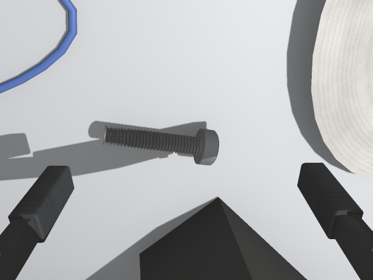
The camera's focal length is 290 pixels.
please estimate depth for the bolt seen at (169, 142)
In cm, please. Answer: 17.1 cm
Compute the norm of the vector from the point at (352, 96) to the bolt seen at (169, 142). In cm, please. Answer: 12.1 cm
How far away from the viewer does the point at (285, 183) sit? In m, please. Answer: 0.228 m
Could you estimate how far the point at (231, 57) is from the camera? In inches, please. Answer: 6.6 in
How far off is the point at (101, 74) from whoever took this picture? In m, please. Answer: 0.159 m
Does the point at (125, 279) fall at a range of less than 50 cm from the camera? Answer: yep
